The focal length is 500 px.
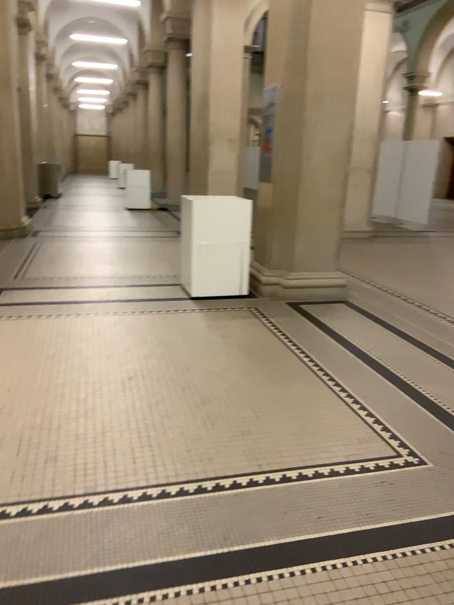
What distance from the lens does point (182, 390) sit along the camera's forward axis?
3115 millimetres

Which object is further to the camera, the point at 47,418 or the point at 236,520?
the point at 47,418

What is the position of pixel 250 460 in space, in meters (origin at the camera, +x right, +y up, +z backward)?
(0.11, -0.76, -2.41)

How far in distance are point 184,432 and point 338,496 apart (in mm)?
852

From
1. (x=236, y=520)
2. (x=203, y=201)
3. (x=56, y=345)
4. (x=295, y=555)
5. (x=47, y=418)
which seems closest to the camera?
(x=295, y=555)

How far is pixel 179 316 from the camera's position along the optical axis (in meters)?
4.52

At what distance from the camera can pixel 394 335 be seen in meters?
4.22

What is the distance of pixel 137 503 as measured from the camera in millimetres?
2092

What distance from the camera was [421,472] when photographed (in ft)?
7.78

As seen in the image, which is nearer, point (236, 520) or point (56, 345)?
point (236, 520)

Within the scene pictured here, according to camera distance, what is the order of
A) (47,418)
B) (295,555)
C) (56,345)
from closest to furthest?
(295,555)
(47,418)
(56,345)

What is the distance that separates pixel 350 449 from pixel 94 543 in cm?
131

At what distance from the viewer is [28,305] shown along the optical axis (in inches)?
183

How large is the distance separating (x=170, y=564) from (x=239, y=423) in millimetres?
1046

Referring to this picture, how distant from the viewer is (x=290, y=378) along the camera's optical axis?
335cm

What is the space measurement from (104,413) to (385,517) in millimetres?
1536

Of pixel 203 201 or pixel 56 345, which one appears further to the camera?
pixel 203 201

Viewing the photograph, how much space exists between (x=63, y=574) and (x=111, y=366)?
5.83ft

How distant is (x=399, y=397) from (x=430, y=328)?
4.98ft

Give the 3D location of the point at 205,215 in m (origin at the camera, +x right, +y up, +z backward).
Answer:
(-0.22, 0.84, -4.92)

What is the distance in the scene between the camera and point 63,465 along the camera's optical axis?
2316 millimetres

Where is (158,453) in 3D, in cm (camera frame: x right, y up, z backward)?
(-34, -74, -244)

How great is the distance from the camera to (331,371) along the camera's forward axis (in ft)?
11.4
